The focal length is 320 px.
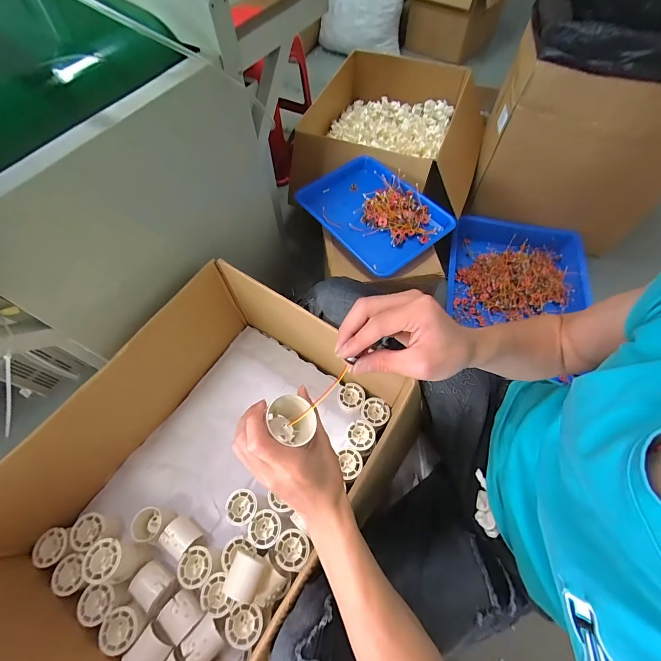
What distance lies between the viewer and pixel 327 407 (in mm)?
696

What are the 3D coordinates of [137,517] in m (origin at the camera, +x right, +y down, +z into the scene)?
(-0.334, 0.323, 0.554)

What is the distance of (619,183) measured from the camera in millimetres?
957

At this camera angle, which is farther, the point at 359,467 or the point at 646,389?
the point at 359,467

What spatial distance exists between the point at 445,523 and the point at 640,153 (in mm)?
1102

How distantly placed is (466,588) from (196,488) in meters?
0.471

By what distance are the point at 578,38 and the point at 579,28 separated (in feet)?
0.057

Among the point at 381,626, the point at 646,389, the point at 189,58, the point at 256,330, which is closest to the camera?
the point at 646,389

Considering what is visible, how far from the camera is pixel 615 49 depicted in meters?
0.688

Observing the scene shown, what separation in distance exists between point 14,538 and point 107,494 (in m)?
0.125

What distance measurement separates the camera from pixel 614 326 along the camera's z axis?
0.351 m

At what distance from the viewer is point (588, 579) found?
0.225m

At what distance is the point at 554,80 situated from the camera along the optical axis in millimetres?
762

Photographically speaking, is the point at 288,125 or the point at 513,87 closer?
the point at 513,87

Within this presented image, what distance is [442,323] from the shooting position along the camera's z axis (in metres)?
0.269

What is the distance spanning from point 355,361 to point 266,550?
0.424 meters

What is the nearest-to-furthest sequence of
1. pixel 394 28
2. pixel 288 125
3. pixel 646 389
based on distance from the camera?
pixel 646 389
pixel 288 125
pixel 394 28

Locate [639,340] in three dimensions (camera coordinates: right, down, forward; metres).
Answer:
(0.240, 0.007, 0.249)

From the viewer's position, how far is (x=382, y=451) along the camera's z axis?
17.44 inches

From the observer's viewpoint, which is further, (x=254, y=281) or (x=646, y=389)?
(x=254, y=281)

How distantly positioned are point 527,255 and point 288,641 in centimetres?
119.4

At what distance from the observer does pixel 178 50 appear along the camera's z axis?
1.488ft

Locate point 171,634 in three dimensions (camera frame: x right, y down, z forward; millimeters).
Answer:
(-241, 460, 485)
